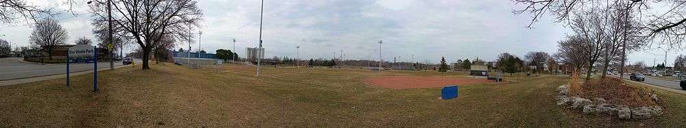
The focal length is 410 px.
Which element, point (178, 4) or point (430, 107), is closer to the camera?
point (430, 107)

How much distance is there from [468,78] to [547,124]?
36.4m

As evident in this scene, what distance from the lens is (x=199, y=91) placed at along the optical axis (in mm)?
16859

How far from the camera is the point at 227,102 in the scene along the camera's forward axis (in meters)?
15.1

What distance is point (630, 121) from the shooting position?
30.8 ft

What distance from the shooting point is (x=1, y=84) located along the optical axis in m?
13.3

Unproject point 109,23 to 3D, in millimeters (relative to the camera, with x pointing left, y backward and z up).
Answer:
(13282, -23312, 2321)

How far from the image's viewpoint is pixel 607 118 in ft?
32.2

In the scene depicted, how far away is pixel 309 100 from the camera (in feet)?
58.1

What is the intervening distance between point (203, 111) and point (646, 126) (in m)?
11.6

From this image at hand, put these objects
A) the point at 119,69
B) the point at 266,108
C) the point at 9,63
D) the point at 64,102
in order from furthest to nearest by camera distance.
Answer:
1. the point at 9,63
2. the point at 119,69
3. the point at 266,108
4. the point at 64,102

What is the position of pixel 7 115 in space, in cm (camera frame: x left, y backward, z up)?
(748, -913, -114)

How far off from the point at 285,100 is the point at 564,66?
211 ft

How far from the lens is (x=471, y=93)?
65.9 ft

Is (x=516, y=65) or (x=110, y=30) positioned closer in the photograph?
(x=110, y=30)

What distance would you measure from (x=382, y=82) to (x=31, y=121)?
2730cm

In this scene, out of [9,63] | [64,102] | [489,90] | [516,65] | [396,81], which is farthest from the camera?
[516,65]

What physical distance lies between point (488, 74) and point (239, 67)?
41.8 meters

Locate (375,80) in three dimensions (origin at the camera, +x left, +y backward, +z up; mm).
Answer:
(-2906, -36562, -1499)

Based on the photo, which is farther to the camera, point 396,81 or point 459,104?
point 396,81

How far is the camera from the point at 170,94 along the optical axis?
14.7 m

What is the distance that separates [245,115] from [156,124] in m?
3.03

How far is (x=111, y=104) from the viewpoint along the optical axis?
453 inches
